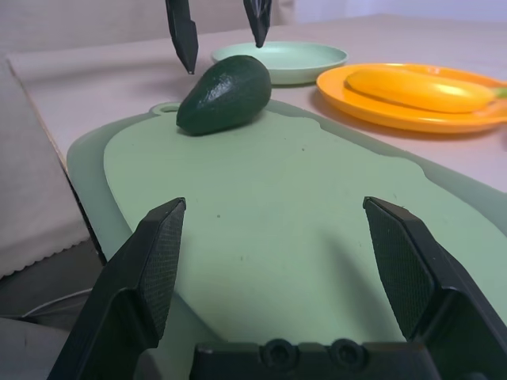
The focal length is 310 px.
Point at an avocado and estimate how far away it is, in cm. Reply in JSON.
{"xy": [231, 93], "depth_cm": 26.5}
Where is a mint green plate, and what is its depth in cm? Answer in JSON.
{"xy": [289, 57], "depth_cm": 48.0}
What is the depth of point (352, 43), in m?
0.591
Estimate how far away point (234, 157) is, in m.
0.247
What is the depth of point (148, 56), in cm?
54.4
